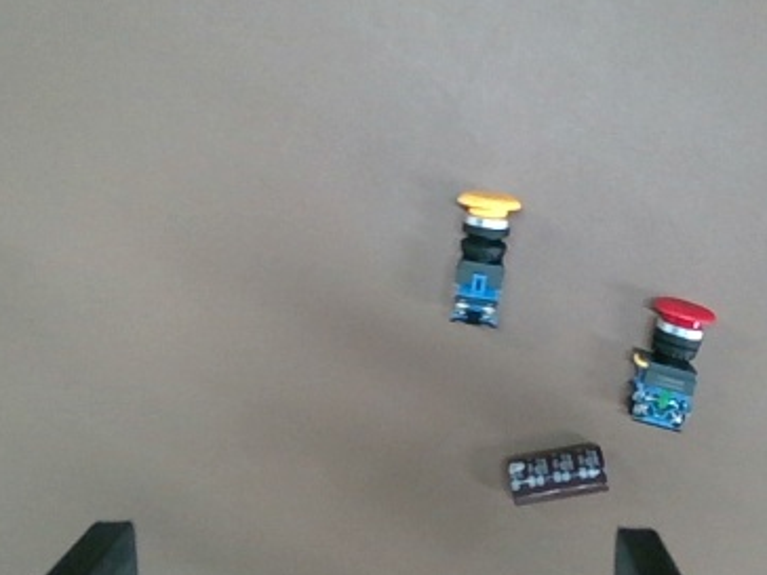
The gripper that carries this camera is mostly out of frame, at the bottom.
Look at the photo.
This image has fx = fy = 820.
### The gripper needs to line up with the red-capped button; what side-to-side move does that take?
16.7 centimeters right

### How far away does the red-capped button sit from the point where this was shot?
51.0 centimeters

